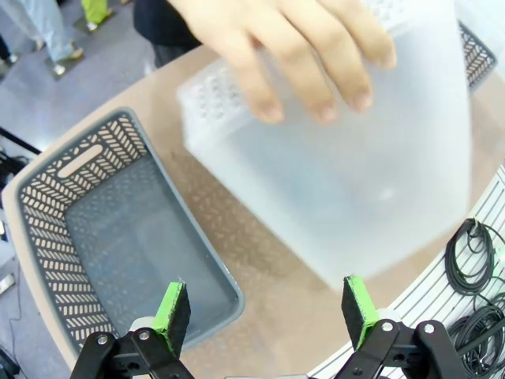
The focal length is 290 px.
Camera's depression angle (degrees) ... 73°
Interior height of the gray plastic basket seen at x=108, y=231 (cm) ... 12.0 centimeters
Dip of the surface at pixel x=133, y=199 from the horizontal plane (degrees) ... 2°
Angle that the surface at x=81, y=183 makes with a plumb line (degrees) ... 4°
